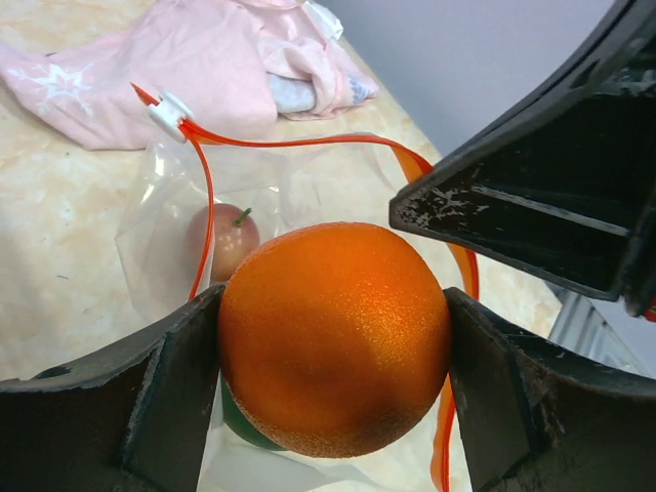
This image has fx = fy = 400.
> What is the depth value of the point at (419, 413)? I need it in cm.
11 cm.
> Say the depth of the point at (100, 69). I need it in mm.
349 mm.
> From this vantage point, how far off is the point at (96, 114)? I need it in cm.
33 cm.
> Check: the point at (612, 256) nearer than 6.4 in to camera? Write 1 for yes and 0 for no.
1
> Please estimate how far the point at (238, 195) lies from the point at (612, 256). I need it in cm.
33 cm.
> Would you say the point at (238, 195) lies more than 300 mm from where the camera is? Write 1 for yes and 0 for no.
1
